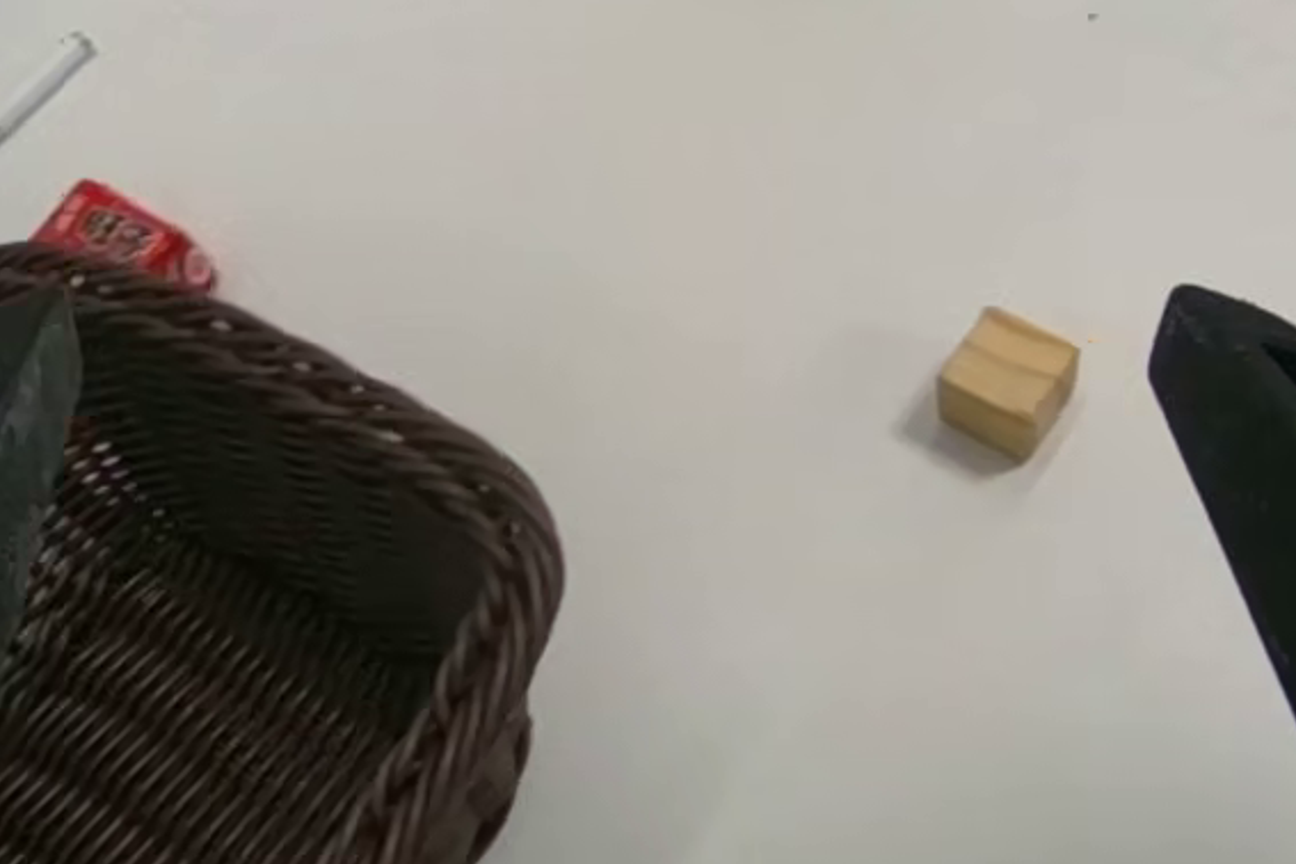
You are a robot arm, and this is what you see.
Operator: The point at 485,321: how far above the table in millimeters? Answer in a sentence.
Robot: It's 0 mm up.
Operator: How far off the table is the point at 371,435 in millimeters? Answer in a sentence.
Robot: It's 101 mm up.
